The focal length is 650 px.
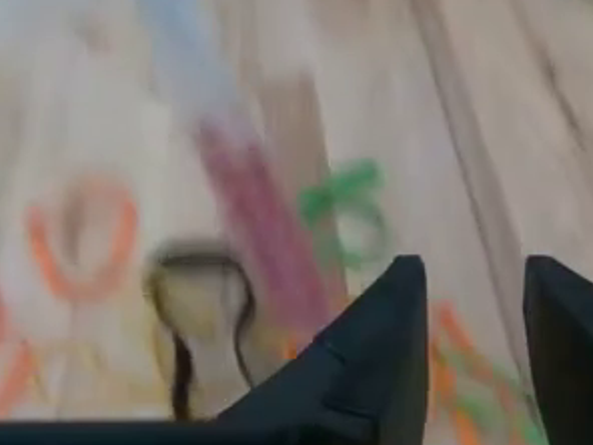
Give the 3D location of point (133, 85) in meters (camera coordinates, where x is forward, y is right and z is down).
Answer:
(0.424, -0.099, -0.086)

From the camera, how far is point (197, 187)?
37.0 centimetres

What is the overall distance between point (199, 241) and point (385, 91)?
0.449 feet

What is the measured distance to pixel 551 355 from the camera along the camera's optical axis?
0.286ft

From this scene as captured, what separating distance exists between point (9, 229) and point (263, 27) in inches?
7.51

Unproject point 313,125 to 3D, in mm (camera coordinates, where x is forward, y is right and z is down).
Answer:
(377, 11, -56)

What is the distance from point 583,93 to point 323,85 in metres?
0.155

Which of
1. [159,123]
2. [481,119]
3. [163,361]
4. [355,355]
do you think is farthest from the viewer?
[159,123]

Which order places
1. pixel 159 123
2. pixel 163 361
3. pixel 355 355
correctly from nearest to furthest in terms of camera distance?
pixel 355 355 → pixel 163 361 → pixel 159 123

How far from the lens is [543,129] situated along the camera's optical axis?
1.127 ft

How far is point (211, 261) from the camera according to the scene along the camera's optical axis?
1.122 feet

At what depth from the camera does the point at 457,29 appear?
1.304 feet

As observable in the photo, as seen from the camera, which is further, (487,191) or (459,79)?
(459,79)

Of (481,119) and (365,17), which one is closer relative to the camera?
(481,119)

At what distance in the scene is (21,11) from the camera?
1.589 feet

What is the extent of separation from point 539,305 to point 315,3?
1.247ft

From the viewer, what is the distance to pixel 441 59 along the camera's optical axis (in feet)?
1.267

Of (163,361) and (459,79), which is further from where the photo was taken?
(459,79)

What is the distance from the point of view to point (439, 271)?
312mm

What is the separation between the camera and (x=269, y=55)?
416 millimetres

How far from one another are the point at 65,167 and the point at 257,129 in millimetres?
109

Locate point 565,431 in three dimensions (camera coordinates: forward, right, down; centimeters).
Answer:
(8.3, 3.6, 2.8)

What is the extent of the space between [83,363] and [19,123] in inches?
6.73
